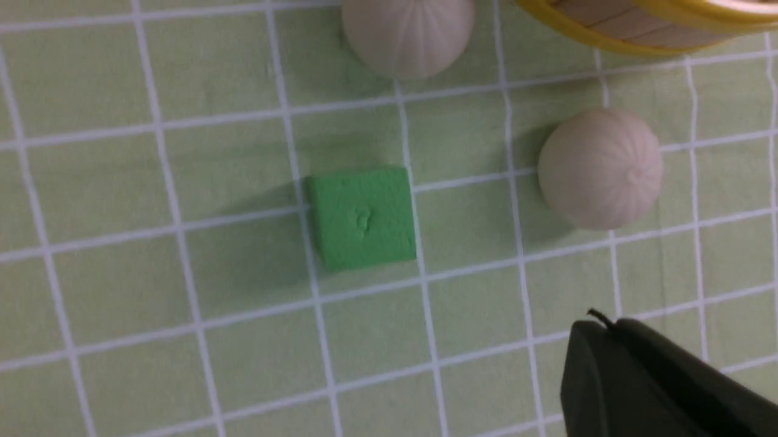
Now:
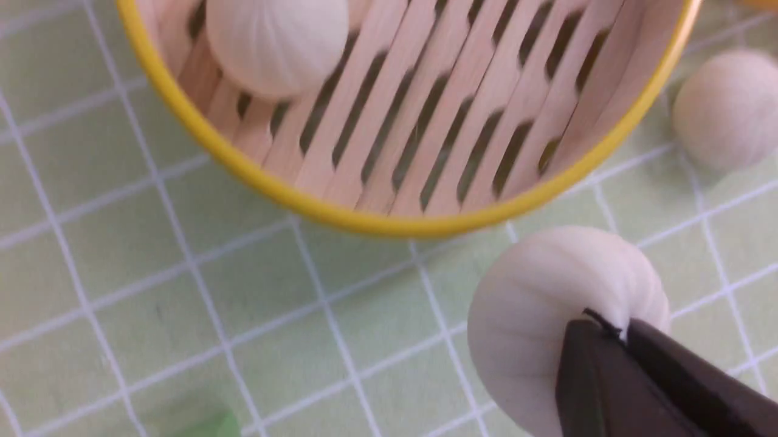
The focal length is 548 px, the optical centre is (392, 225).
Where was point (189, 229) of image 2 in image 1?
out of view
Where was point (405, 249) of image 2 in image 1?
[597, 57]
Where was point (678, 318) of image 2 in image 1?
out of view
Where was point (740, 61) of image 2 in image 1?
out of view
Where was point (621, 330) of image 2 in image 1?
on the gripper
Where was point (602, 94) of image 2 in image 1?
out of view
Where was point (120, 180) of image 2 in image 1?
out of view
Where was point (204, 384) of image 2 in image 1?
[367, 131]
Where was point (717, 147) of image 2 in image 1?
out of view
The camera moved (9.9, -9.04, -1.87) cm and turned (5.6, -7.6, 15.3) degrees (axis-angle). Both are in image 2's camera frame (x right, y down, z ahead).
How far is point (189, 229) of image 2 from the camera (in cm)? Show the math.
Match in image 1: out of view, so can't triangulate
Depth ≈ 25.2 cm
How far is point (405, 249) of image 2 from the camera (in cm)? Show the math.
Match in image 1: (597, 57)
Lens distortion: small
Without the rotation = (597, 57) rotated by (-5.6, 7.6, -15.3) degrees = (629, 48)
Parallax in x = 629 − 405 = 224 px
Pixels from centre = 629 − 392 = 237 px
Depth = (focal length × move right − pixels from centre × move ahead) / parallax = (548 × 9.9 − 237 × (-1.87)) / 224 = (5425.2 − (-443.19)) / 224 = 5868.39 / 224 = 26.2 cm
